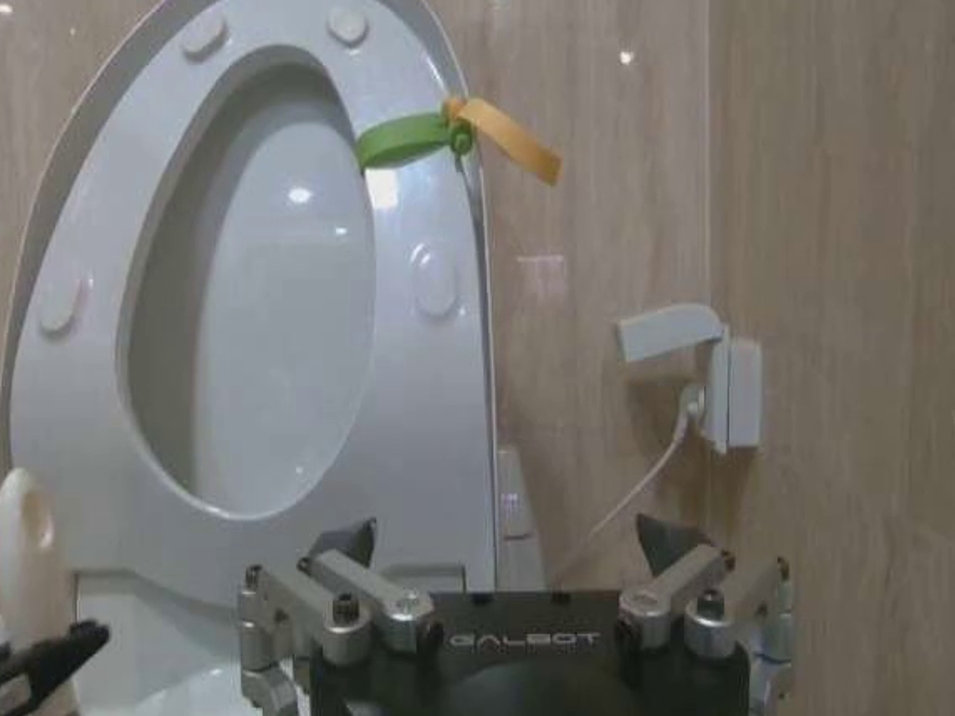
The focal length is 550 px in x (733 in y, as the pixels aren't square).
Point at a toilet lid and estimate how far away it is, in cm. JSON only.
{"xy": [246, 372], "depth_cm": 49.4}
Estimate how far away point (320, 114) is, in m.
0.513
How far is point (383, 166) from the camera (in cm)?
44.5
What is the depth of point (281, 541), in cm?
41.9
